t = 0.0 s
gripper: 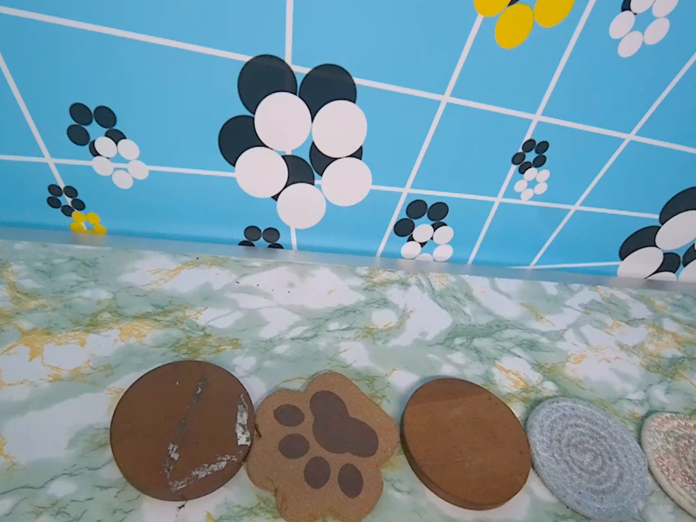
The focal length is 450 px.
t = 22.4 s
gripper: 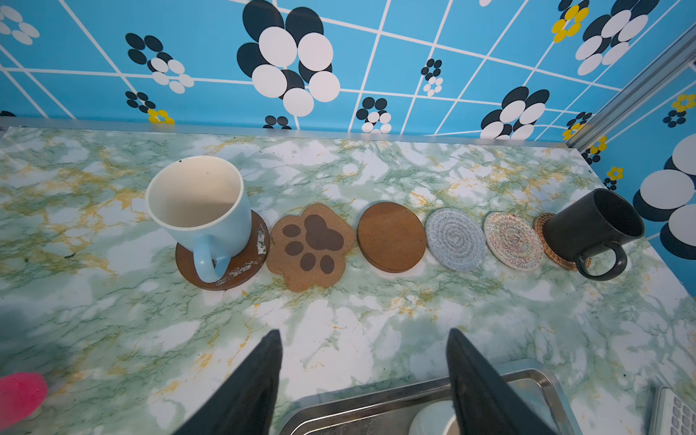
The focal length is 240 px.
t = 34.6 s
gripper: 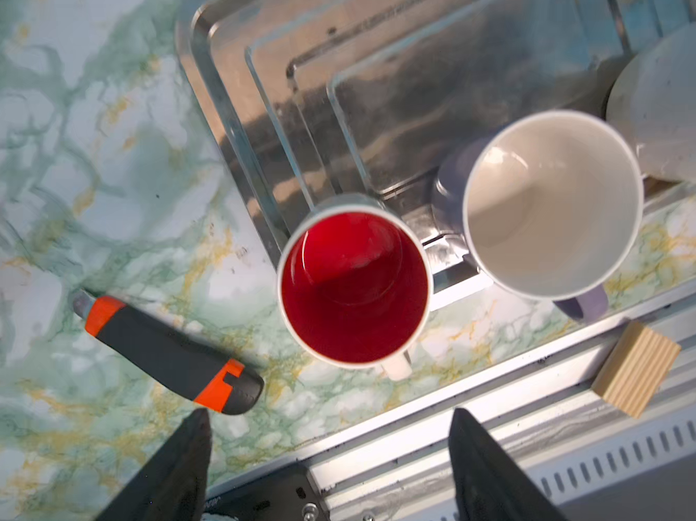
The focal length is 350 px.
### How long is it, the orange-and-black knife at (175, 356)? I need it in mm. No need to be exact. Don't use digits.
One hundred sixty-six millimetres.

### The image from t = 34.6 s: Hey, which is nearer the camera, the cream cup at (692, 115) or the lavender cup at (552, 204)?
The cream cup.

